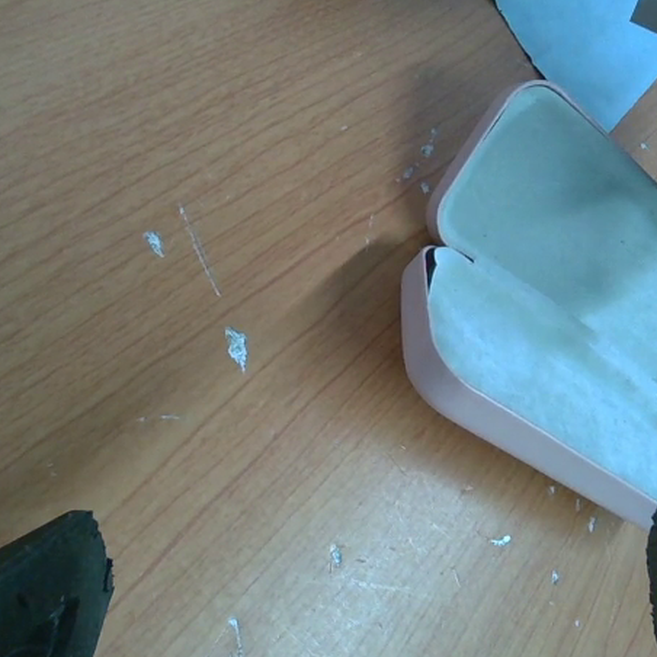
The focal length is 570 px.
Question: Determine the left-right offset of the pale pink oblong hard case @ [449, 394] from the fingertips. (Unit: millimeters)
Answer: right 22 millimeters

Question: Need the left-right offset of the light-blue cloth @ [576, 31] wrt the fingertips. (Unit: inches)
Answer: right 4.2 inches

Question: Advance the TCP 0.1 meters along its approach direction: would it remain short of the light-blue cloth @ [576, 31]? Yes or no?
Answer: yes

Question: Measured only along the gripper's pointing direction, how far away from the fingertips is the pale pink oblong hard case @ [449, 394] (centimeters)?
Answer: 6.9 centimeters

